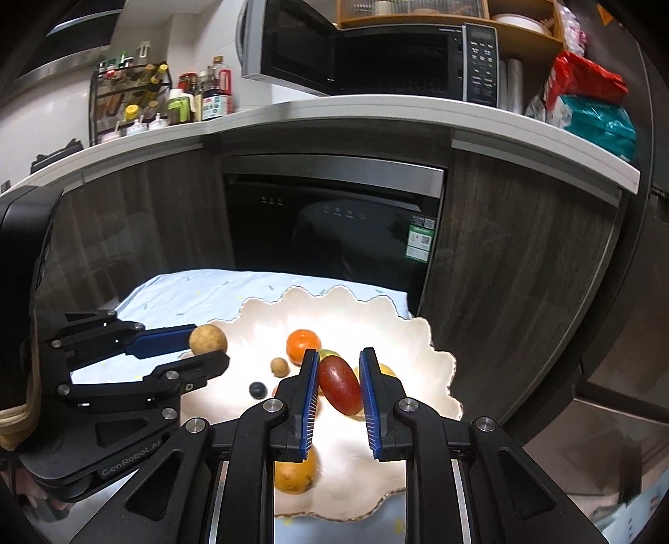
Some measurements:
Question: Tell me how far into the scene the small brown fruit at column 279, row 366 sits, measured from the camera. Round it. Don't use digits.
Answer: twenty-nine centimetres

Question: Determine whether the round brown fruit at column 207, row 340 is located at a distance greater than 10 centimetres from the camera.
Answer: yes

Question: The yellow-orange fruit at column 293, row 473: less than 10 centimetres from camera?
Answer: no

